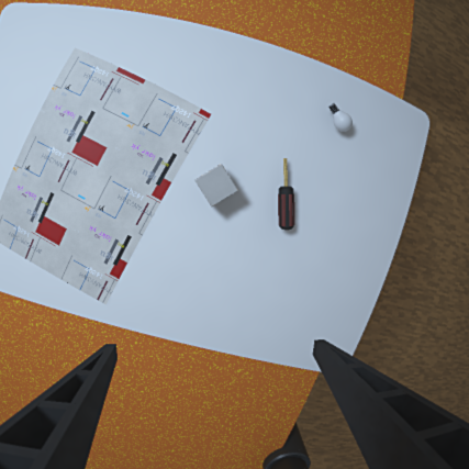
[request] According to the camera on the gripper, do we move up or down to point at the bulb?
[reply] up
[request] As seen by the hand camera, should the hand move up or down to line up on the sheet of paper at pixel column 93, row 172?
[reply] up
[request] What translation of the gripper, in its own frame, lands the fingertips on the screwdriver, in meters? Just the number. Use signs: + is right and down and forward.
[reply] (0.111, -0.038, 0.315)
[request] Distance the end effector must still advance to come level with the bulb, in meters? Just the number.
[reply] 0.307
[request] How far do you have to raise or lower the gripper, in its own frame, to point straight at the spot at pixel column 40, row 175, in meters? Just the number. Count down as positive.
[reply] -0.078
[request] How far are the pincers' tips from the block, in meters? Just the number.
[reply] 0.303
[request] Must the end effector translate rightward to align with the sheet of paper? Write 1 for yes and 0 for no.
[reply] 0
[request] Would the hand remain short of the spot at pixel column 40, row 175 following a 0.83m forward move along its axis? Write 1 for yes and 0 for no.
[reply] 0
